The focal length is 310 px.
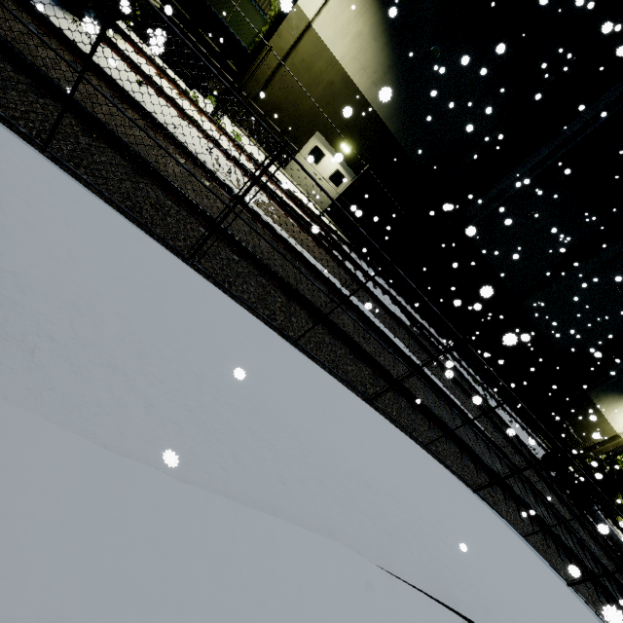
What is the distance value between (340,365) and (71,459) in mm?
4534

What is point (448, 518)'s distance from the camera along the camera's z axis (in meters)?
5.46

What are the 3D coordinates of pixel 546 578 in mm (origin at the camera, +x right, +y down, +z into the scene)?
(5380, 6115, 7129)

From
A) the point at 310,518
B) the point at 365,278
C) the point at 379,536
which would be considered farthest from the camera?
the point at 365,278

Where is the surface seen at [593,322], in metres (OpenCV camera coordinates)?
(19.48, 0.77, 21.53)

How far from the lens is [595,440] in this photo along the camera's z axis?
93.6 feet

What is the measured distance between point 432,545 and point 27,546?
5012mm

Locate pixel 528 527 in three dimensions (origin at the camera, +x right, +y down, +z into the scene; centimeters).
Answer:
(574, 572, 826)

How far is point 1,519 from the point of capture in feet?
5.24

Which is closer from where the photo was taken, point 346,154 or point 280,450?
point 280,450

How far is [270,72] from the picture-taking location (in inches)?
534

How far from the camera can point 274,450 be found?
3.49 m

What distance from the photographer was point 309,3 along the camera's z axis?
12422 mm

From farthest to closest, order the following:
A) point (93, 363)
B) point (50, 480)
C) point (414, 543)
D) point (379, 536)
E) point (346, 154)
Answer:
1. point (346, 154)
2. point (414, 543)
3. point (379, 536)
4. point (93, 363)
5. point (50, 480)

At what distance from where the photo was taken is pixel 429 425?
7.36 metres

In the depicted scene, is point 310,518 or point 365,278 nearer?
point 310,518

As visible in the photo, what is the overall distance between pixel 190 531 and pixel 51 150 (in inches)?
180

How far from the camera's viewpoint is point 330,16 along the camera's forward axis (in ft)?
42.7

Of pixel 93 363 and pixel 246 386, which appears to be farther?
pixel 246 386

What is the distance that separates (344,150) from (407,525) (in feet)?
51.5

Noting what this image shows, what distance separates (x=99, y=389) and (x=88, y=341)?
17.5 inches

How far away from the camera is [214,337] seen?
3949 mm

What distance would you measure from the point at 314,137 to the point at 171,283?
14218 millimetres
